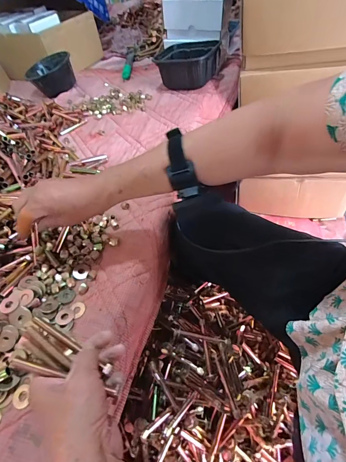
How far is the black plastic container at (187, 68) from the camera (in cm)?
77.4
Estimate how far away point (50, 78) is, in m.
0.847
